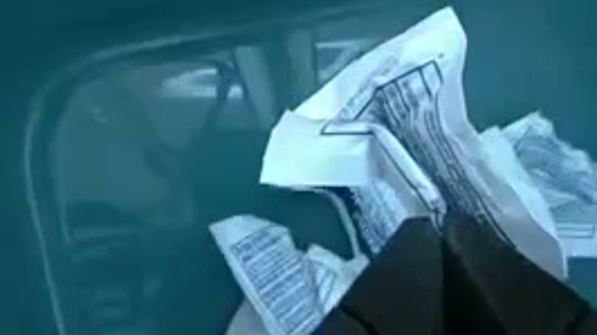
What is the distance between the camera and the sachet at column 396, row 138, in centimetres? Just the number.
16.7

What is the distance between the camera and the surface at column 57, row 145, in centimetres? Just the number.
17.4

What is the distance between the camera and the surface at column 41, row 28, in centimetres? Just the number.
15.7

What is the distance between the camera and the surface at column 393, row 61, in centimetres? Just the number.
16.8

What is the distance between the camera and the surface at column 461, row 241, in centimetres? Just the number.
9.2

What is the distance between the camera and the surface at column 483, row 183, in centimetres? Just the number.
16.9

